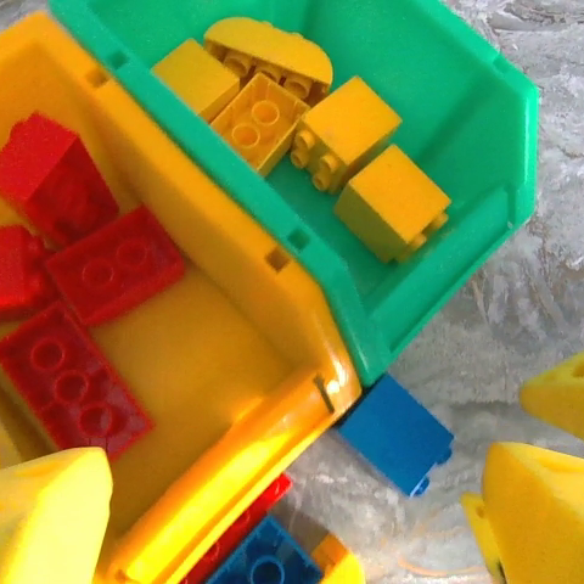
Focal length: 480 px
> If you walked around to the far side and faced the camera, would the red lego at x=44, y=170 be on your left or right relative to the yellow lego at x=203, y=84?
right
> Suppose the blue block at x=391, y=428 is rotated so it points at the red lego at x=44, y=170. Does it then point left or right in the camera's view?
left
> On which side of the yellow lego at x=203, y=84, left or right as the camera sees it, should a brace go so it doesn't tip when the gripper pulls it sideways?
right
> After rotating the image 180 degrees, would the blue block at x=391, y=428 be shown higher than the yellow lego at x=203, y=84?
yes
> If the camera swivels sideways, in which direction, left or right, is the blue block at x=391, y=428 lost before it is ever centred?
left
